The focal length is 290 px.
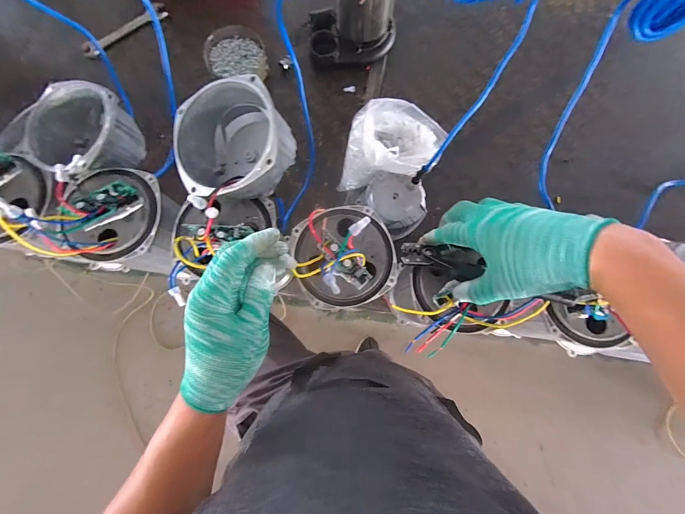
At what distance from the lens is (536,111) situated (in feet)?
2.28

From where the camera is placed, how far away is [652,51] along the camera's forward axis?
67.3 centimetres

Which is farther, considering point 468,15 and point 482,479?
point 468,15

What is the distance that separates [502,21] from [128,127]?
0.86 metres

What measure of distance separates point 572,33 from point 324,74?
621 millimetres

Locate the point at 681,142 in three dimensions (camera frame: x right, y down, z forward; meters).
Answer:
(0.810, -0.273, 0.703)

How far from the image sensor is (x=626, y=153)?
0.68 metres

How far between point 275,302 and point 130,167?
2.907 feet

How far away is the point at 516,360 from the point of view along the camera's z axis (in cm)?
145.6

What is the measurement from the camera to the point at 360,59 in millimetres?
699

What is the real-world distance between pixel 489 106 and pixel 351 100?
32.4cm

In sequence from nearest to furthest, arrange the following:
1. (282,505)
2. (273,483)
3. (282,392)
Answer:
1. (282,505)
2. (273,483)
3. (282,392)

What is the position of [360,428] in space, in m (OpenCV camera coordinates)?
(0.019, 0.175, 0.300)

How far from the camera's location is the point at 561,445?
1301 millimetres

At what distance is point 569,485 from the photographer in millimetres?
1264

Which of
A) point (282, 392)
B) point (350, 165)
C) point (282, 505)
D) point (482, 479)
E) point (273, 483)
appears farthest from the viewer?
point (350, 165)

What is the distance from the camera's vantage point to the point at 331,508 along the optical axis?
20.9 centimetres

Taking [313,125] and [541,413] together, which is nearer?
[313,125]

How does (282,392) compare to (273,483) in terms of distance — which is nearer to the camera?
(273,483)

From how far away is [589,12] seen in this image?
763 mm

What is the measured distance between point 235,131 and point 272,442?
38.3 centimetres

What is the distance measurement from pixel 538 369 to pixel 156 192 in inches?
65.46

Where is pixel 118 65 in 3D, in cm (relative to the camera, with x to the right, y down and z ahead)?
(-54.5, -46.6, 71.6)
